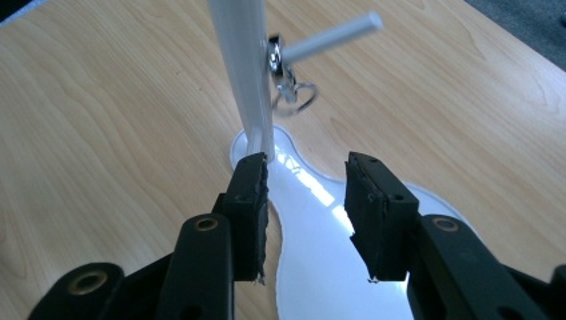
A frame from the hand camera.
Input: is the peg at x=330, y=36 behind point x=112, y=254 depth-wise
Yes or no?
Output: no
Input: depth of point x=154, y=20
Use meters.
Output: 0.319 meters
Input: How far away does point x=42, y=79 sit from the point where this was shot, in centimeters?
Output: 29.8 centimeters
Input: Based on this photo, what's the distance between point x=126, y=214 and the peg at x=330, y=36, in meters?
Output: 0.229 meters
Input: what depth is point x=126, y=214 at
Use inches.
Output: 9.9 inches
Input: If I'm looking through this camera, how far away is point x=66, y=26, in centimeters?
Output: 31.9 centimeters
